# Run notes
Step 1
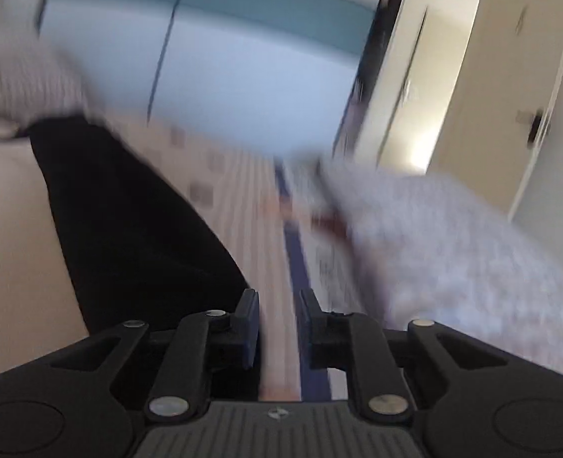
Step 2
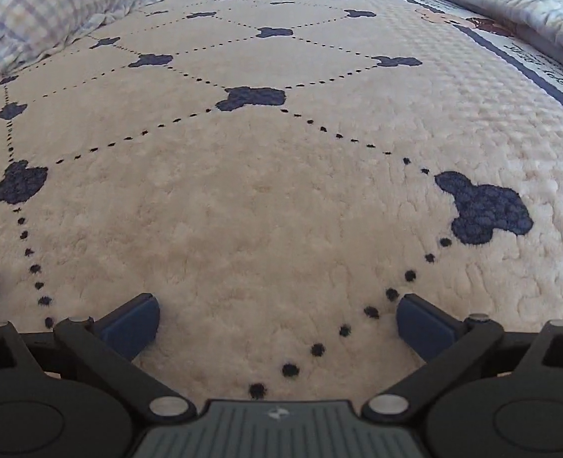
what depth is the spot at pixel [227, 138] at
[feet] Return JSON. {"value_ft": 0.8}
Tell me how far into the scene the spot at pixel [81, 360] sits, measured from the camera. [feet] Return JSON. {"value_ft": 0.2}
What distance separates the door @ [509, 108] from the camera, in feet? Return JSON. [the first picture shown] {"value_ft": 5.6}
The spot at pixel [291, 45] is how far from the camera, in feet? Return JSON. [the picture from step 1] {"value_ft": 4.8}
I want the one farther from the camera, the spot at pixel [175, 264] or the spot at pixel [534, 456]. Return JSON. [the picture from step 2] {"value": "spot at pixel [175, 264]"}
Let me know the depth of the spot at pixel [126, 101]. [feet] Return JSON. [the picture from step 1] {"value_ft": 5.0}
